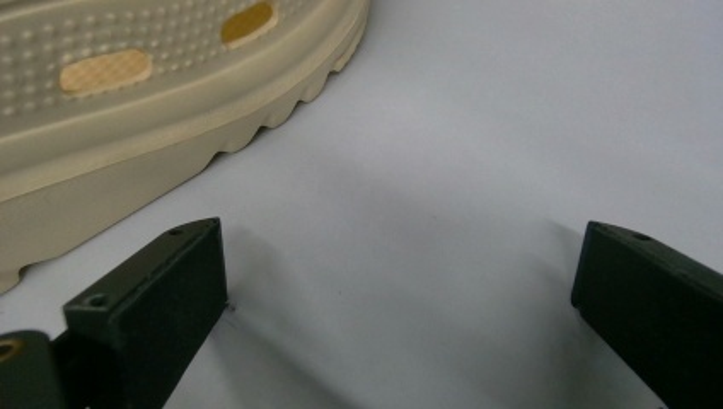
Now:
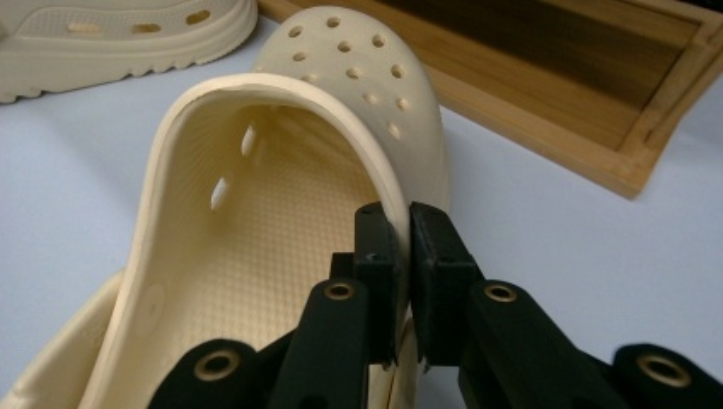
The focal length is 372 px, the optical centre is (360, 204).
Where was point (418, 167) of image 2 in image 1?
out of view
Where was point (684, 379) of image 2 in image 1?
on the gripper
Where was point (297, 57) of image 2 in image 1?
out of view
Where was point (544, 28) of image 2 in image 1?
out of view
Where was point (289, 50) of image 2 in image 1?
out of view
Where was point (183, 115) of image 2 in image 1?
out of view
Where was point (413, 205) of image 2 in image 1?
out of view
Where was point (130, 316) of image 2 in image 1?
out of view
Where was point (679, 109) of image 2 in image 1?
out of view
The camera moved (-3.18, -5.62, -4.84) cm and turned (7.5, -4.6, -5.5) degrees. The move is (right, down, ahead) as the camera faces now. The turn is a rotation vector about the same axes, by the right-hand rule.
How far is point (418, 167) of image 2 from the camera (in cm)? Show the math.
Same point in image 1: out of view, so can't triangulate
Depth by eye: about 13.6 cm
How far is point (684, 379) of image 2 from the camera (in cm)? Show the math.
Same point in image 1: it moves with the camera, so can't triangulate
Depth by eye: about 5.2 cm
